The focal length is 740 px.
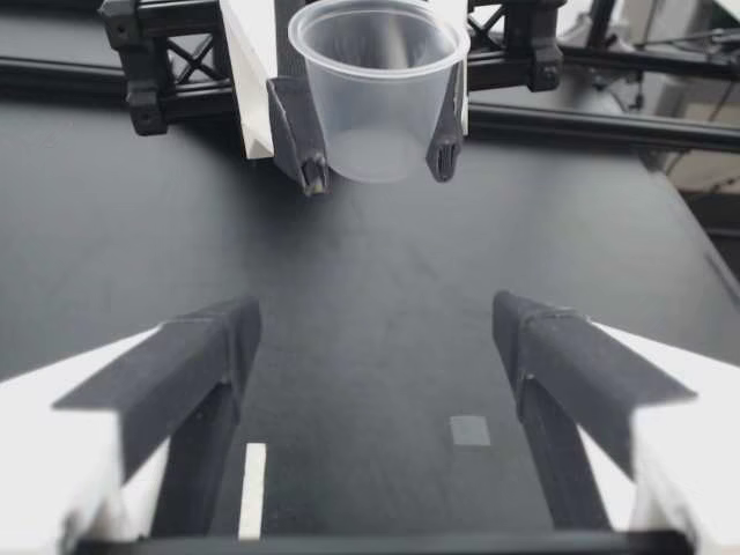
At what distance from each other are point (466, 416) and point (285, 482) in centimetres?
9.6

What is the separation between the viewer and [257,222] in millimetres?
467

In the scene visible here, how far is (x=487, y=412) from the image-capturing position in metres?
0.373

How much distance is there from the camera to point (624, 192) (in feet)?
1.809

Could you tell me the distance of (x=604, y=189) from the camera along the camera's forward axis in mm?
552

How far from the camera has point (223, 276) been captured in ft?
1.390

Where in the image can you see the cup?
(376, 97)

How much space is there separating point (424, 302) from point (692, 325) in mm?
162

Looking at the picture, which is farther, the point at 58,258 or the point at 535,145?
the point at 535,145

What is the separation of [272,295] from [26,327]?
127mm

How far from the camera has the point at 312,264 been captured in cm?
44.3

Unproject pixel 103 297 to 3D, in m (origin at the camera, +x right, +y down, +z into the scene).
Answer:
(-0.156, 0.013, 0.399)

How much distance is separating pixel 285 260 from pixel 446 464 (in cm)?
16.4

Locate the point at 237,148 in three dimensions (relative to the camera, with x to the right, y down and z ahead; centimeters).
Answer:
(-11.1, -9.0, 52.9)

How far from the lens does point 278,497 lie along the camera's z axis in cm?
32.0

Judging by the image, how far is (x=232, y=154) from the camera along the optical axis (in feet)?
1.716

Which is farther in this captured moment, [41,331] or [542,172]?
[542,172]

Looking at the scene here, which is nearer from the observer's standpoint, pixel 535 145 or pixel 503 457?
pixel 503 457
